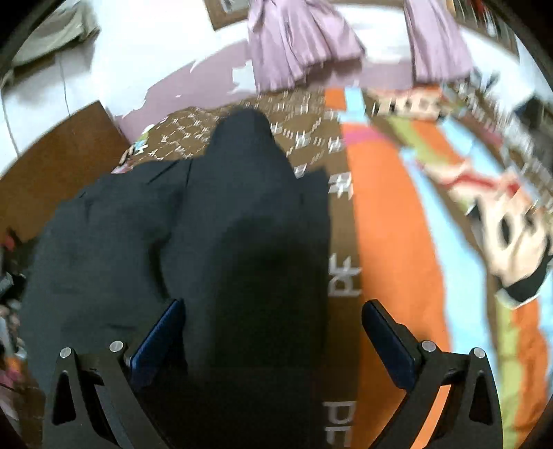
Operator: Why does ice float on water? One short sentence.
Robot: Ice is less dense than liquid water.
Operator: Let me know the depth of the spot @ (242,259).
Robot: 0.119 m.
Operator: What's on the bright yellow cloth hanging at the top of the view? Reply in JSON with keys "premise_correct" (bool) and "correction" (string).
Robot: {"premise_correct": false, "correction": "The cloth hanging at the top is pale purple, not bright yellow."}
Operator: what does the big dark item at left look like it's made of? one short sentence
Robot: It looks like soft fabric.
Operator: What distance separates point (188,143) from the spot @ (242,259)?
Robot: 0.511 m.
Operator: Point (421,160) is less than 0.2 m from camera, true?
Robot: No.
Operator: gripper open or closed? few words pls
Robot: Open, fingers apart.
